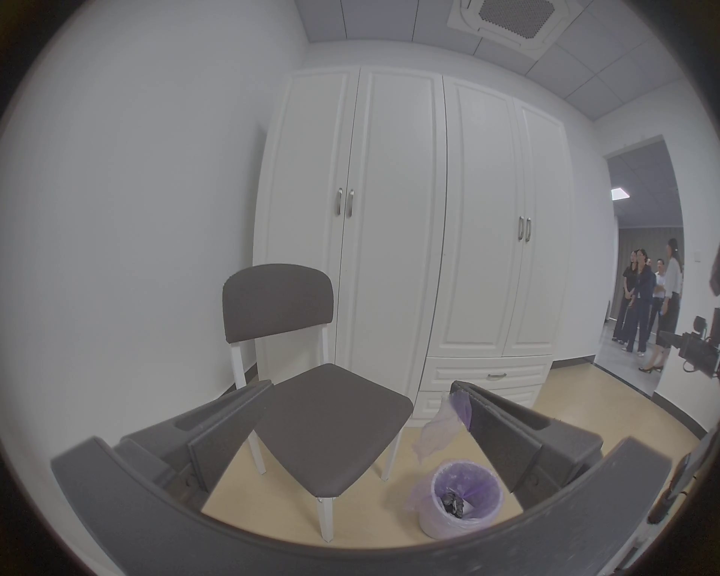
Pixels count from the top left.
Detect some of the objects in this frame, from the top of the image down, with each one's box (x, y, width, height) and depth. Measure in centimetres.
1. white wardrobe: [254, 67, 318, 357]; 70.9 cm
2. dark brown chair: [223, 264, 190, 278]; 41.7 cm

